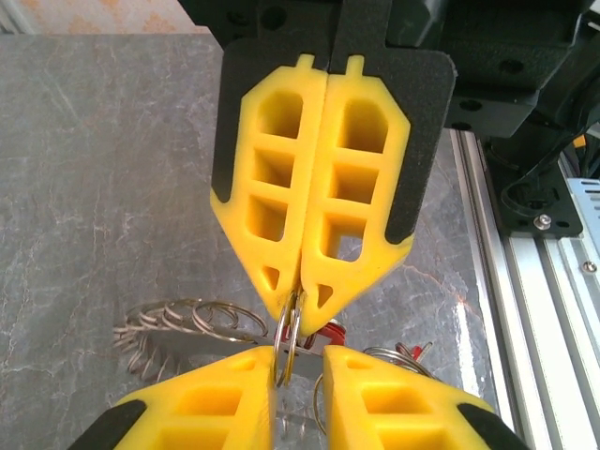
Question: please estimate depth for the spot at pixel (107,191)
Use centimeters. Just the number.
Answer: 39.6

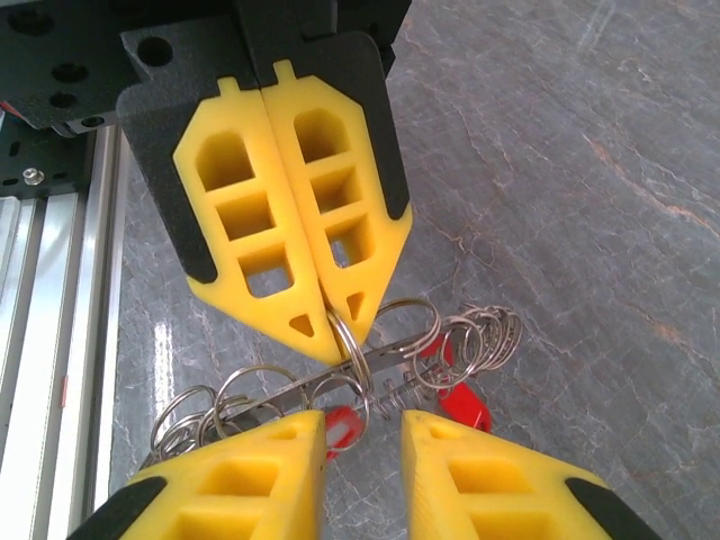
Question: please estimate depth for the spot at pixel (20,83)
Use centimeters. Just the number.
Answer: 8.9

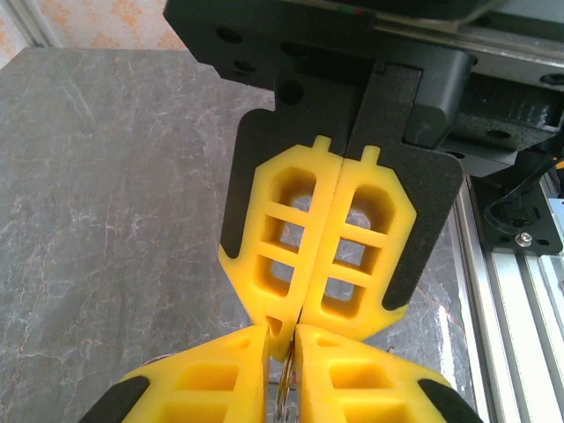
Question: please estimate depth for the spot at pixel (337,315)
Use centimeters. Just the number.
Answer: 9.1

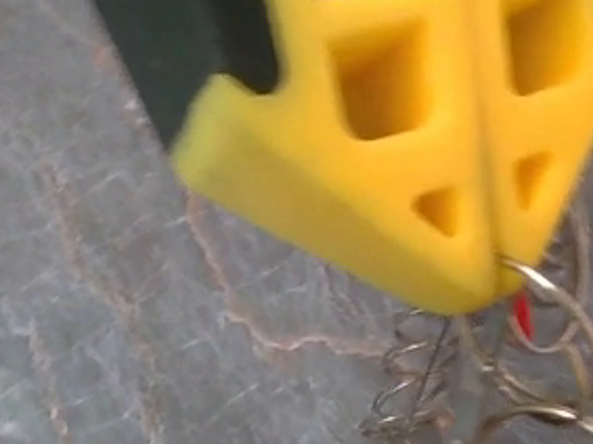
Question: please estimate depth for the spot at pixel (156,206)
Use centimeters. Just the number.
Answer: 29.2

